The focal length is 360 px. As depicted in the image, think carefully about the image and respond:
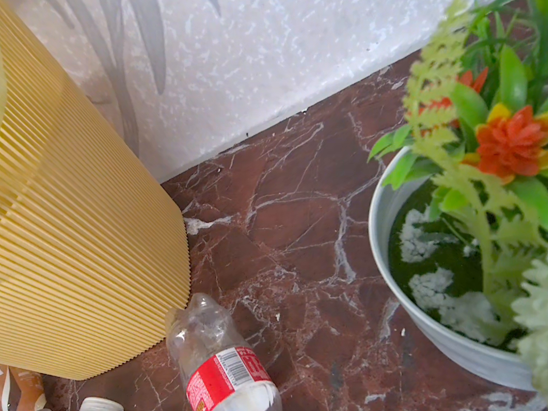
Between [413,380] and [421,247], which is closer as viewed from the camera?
[421,247]

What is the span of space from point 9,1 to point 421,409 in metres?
0.515

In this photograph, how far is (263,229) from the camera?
382 millimetres

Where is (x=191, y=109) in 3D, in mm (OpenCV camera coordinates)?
(-113, -117, 482)

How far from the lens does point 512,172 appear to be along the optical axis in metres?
0.138

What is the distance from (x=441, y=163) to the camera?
12.7 centimetres

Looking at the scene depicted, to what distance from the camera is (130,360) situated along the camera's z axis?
1.179 feet

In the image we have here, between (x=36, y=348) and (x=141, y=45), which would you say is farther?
(x=141, y=45)

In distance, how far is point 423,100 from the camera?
11.6 centimetres

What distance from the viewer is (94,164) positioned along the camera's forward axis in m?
0.285

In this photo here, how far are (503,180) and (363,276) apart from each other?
181 millimetres

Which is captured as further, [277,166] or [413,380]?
[277,166]

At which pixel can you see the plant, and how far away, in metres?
(506,143), 0.138 metres

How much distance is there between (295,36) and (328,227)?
0.733 feet

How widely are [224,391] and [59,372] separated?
0.231m

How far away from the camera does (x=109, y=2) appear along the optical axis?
38.8cm

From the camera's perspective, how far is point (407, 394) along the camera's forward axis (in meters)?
0.246

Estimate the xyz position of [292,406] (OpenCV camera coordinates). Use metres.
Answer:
(0.013, 0.147, 0.270)
